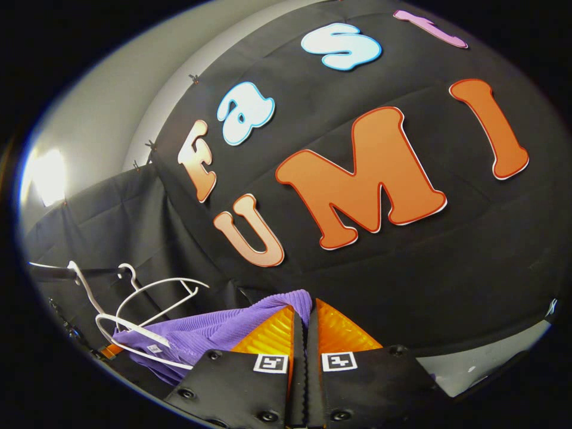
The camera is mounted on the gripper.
How far does the camera sit from point (396, 329)? Answer in mm. A rough figure will do. Number only.
558
If I'm looking through this camera, how far away is point (410, 302)? Answer in mm. A rough figure will do. Number only.
483
With point (232, 171) as zero, what's the depth of point (241, 305)? Answer in mm. A rough figure will do. Number only.
340
I want to know how far point (241, 305) is from point (396, 329). Answer in mm. A rough figure will do. Number only.
844
